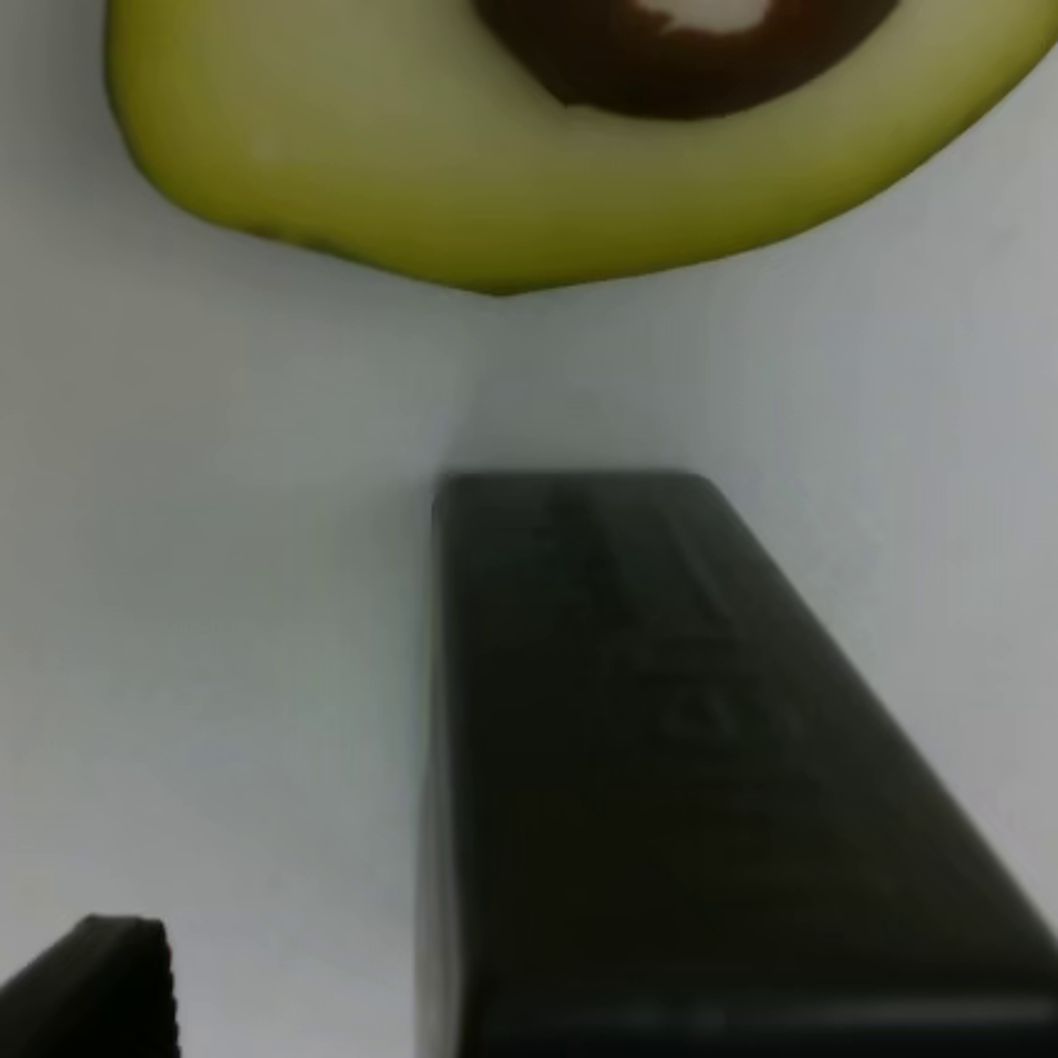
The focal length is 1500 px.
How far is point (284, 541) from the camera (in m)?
0.158
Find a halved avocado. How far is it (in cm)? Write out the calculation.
Position in the image: (477, 146)
Endpoints: (131, 146), (940, 146)
Span in pixels = 940 − 131 = 809 px
True span ≈ 6.5 cm
Distance from the camera = focal length × true span ÷ span in pixels = 1500 × 6.5 ÷ 809 = 12.1 cm
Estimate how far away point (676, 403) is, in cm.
15.8
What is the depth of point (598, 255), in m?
0.125
